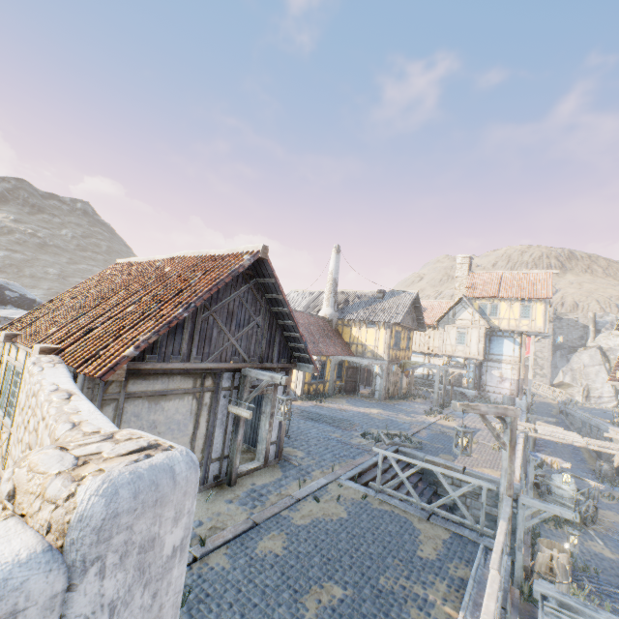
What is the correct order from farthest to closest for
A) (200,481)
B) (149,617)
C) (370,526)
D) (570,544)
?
(570,544) → (200,481) → (370,526) → (149,617)

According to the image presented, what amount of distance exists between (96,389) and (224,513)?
3.77 metres

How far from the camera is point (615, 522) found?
15.5m

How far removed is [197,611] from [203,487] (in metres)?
3.27

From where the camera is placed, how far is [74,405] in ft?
10.7

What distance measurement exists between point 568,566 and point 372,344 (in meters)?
15.5

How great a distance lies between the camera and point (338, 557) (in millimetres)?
5773

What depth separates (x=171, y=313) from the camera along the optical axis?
19.3ft

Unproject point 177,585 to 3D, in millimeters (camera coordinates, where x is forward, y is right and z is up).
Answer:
(1680, -716, -1499)

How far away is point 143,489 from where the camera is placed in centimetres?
147

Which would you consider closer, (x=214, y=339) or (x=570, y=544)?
(x=214, y=339)

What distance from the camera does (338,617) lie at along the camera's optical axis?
14.8 ft

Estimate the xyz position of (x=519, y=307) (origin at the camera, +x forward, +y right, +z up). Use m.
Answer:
(28.17, 19.15, 0.22)

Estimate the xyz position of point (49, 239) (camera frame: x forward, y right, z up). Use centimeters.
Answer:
(7850, -6587, 1779)

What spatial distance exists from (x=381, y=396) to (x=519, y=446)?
9315 millimetres

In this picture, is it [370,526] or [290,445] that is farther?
[290,445]

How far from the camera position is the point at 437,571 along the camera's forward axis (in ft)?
18.8

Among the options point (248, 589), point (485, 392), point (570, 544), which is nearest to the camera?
point (248, 589)

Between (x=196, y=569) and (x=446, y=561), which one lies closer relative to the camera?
(x=196, y=569)

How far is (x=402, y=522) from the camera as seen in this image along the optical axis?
7199mm

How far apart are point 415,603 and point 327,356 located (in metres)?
17.4

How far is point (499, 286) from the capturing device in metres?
30.0

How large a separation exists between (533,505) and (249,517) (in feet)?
30.6
